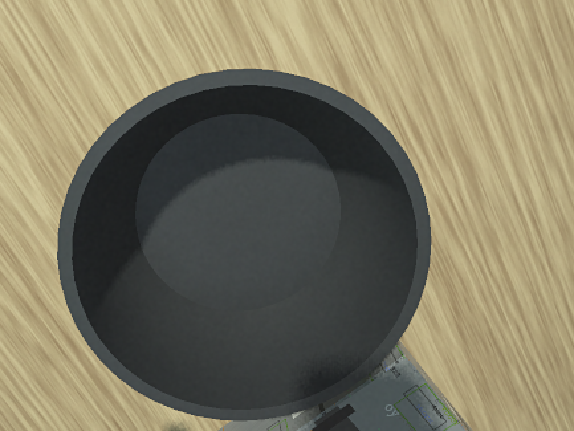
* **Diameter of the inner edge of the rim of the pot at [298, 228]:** 10.9 cm
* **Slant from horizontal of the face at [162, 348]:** 78°
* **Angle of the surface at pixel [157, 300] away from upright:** 31°
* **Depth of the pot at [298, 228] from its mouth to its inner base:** 4.7 cm
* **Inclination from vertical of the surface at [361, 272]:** 22°
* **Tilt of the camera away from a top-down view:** 19°
